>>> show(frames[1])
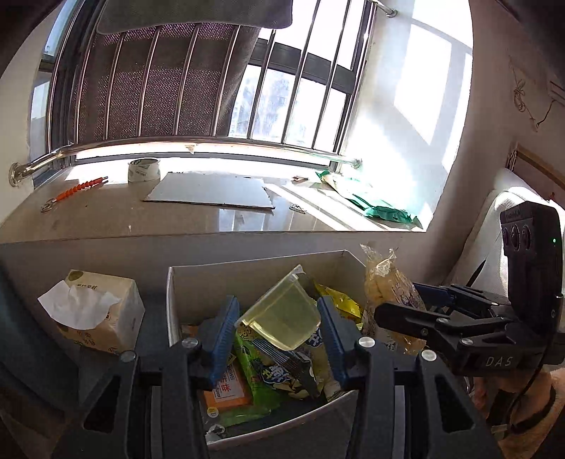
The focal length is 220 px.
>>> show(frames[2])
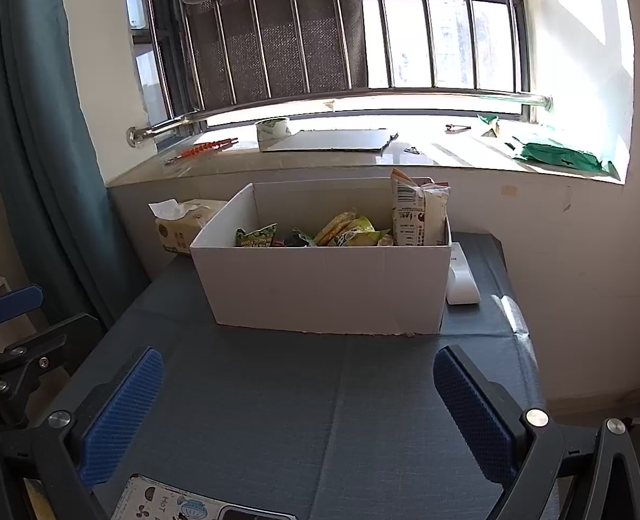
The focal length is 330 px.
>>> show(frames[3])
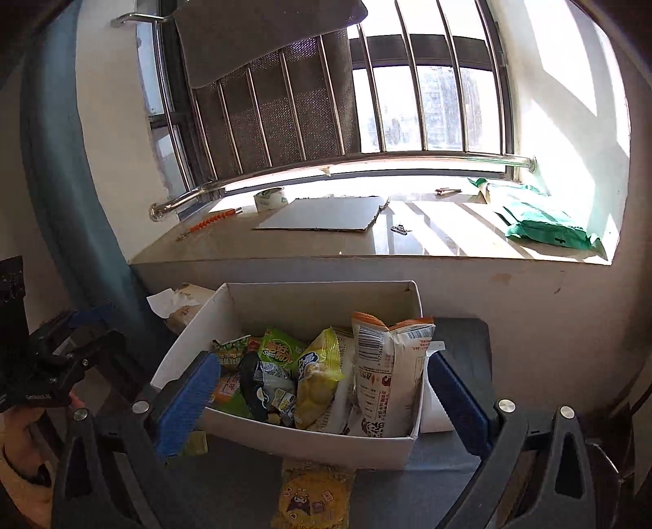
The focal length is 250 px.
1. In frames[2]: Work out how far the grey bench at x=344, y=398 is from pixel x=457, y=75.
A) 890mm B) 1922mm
A
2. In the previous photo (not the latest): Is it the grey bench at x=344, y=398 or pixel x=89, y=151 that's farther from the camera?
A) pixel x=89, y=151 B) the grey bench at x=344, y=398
A
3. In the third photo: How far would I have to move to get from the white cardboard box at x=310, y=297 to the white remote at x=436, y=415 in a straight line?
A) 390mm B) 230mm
B
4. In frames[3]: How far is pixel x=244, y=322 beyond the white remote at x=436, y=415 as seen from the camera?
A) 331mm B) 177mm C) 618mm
B
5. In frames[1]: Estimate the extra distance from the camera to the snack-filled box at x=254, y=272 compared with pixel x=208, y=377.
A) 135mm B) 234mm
B
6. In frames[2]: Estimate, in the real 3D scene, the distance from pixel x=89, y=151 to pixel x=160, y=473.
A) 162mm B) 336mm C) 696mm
C
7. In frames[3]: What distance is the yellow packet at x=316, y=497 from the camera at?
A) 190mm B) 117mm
A
